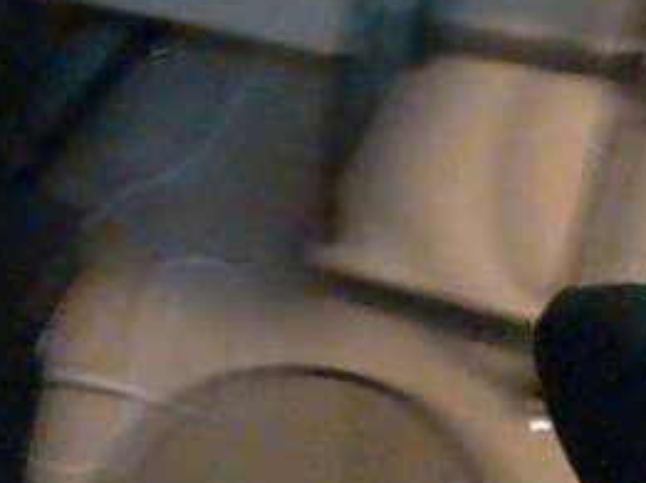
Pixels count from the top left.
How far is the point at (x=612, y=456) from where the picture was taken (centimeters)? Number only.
9.5

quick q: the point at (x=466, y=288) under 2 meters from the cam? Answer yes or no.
yes

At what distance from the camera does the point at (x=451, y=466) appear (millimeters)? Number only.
656

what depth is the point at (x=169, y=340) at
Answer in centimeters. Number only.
95.6

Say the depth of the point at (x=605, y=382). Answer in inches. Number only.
3.8

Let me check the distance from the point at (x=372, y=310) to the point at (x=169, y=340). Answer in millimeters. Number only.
196

